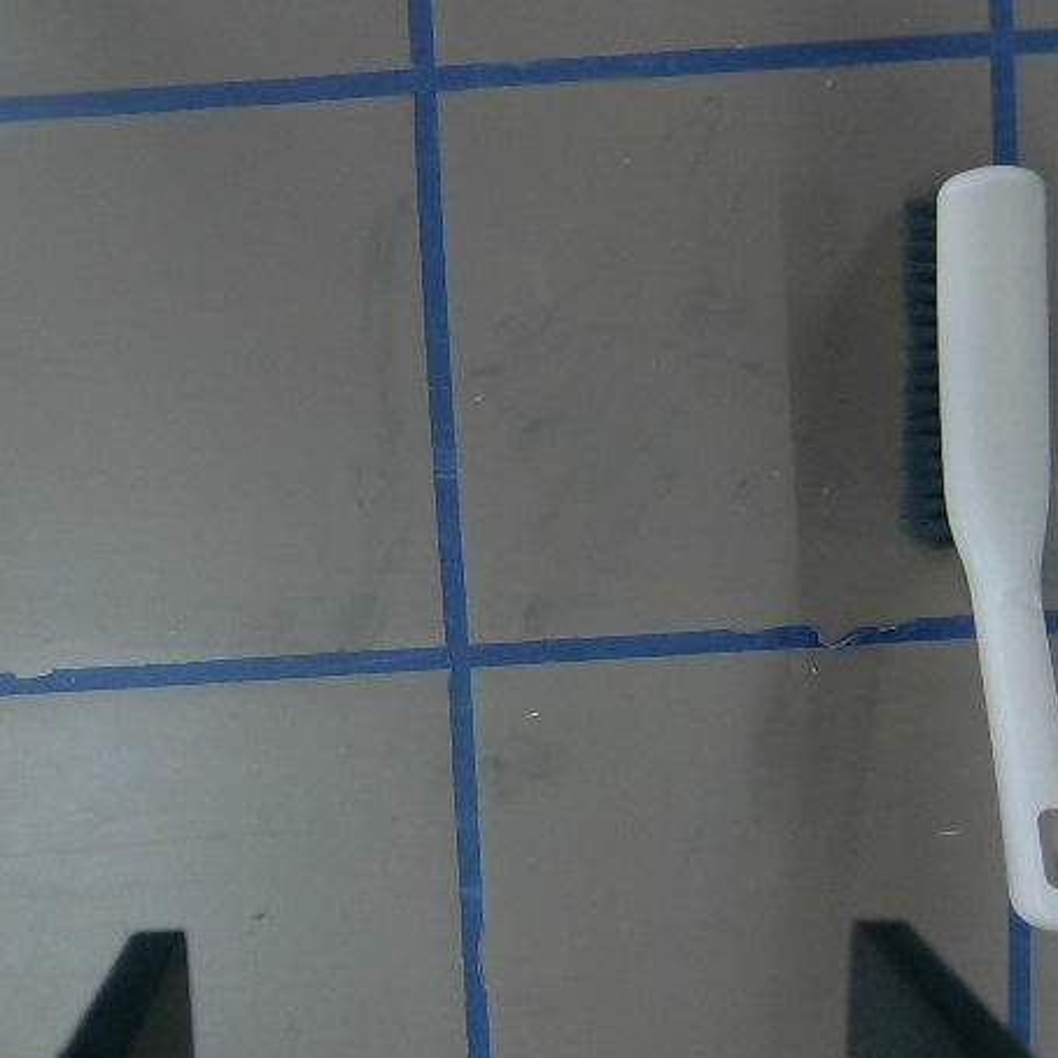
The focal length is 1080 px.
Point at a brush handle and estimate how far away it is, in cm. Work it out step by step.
Pixel: (991, 208)
Edges: (983, 169), (1029, 921)
Span in the image = sqrt((1029 - 983)^2 + (921 - 169)^2) = 753 px
Physical span: about 27.1 cm
Distance from the camera = focal length * physical span / span in the image = 1080 * 27.1 / 753 = 38.9 cm
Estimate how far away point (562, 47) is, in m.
0.439
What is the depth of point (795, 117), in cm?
44.1
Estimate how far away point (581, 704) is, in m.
0.465
